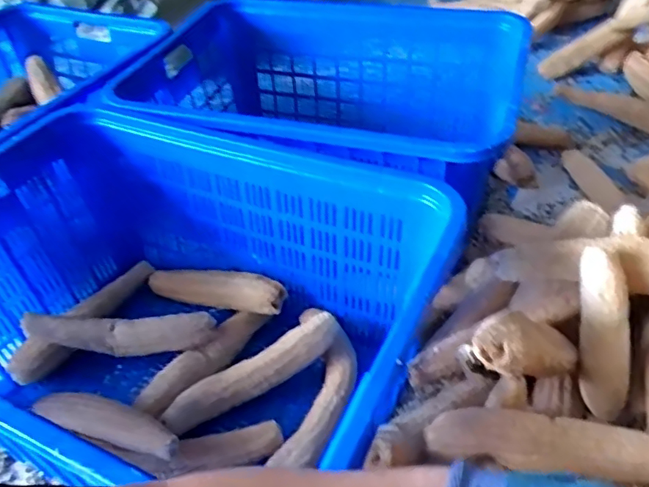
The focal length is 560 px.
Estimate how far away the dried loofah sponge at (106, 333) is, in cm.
105.6
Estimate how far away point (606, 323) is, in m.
0.798
